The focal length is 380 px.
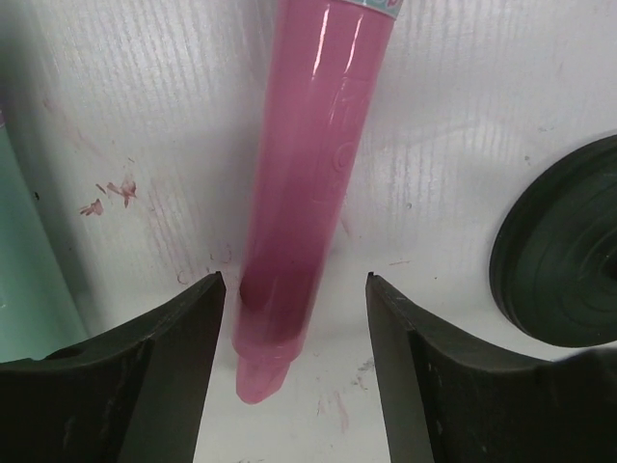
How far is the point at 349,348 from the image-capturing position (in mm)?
196

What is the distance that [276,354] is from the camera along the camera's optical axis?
154 mm

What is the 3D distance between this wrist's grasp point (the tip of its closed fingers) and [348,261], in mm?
34

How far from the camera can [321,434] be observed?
22.3 cm

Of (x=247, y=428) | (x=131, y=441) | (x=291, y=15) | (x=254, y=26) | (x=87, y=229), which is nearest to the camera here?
(x=131, y=441)

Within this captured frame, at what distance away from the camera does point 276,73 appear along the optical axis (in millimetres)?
111

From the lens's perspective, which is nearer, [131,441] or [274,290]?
[131,441]

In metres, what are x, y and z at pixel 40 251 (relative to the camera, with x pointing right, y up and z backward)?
(-0.097, -0.005, -0.133)

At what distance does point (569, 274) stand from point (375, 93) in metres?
0.12

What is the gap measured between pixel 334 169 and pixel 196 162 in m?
0.06

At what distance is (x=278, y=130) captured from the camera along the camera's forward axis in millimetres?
115

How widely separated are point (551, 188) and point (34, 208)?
0.669 feet

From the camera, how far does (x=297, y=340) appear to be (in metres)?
0.15

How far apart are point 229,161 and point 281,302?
0.190 feet

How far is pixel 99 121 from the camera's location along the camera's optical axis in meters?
0.14

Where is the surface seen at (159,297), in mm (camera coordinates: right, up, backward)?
(-68, -28, -170)

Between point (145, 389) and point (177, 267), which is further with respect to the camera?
point (177, 267)

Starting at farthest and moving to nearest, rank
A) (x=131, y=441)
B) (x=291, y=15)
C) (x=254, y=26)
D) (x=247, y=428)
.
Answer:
(x=247, y=428) > (x=254, y=26) > (x=291, y=15) > (x=131, y=441)

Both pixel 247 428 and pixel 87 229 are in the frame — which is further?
pixel 247 428

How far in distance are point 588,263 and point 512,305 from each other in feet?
0.12

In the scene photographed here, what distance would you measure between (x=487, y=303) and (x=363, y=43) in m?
0.15

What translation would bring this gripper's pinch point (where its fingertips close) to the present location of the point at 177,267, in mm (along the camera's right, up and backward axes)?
(-52, 5, -15)

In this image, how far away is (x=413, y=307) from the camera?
4.18 inches

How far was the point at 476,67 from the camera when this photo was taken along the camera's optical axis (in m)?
0.14

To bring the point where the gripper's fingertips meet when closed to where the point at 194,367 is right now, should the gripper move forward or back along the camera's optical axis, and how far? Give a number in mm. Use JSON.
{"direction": "back", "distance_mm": 42}

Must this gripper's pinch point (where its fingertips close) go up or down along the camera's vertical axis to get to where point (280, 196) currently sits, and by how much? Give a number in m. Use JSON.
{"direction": "up", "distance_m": 0.032}

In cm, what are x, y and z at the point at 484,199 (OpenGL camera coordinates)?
(7.7, 1.6, -16.7)
